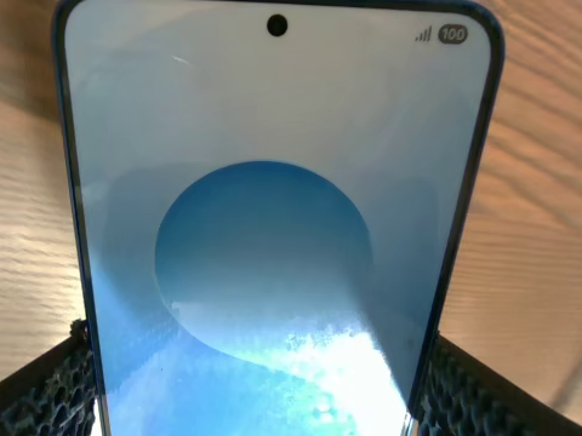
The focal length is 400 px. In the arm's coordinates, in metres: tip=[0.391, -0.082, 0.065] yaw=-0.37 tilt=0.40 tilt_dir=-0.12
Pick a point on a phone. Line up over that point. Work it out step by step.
Phone: at (277, 120)
Where the gripper would land: (256, 357)
Error right in the image ≈ 0.000 m
Error up in the image ≈ 0.057 m
Image right, in the arm's axes = (cos(yaw), sin(yaw)) = (cos(-0.37), sin(-0.37)) = (0.932, -0.362)
Image up, in the arm's axes = (-sin(yaw), cos(yaw)) = (0.362, 0.932)
Move = error right × image right + error up × image up = 0.000 × (0.932, -0.362) + 0.057 × (0.362, 0.932) = (0.021, 0.053) m
Goal = tip + move = (0.391, -0.082) + (0.021, 0.053) = (0.412, -0.029) m
Length of the move = √(0.021² + 0.053²) = 0.057 m
Already lined up (within 0.02 m)? 0.057 ≥ 0.02, so no
